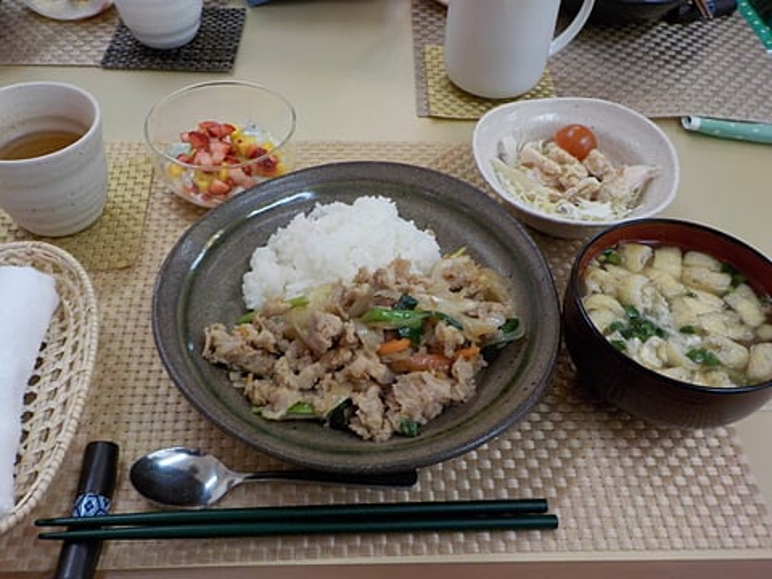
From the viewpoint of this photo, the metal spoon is 49 centimetres away.
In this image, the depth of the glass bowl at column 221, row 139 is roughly 64 centimetres.
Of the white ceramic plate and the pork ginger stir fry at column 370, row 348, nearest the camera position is the pork ginger stir fry.
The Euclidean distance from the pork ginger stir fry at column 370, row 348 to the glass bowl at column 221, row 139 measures 19 centimetres.
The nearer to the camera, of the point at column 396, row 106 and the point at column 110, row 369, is the point at column 110, row 369.
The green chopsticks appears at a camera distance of 47 centimetres.
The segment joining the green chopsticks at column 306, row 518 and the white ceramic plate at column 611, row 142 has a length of 31 centimetres.
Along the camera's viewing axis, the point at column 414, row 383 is 50 centimetres out.
